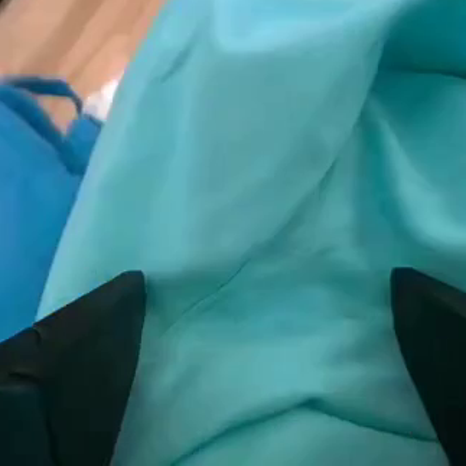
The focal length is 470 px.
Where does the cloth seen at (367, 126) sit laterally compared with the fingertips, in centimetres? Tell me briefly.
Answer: Looks like 2.6 cm to the right.
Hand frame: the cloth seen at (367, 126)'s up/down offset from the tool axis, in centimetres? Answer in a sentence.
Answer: Offset is 3.4 cm up.
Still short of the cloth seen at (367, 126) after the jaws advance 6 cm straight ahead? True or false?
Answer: False
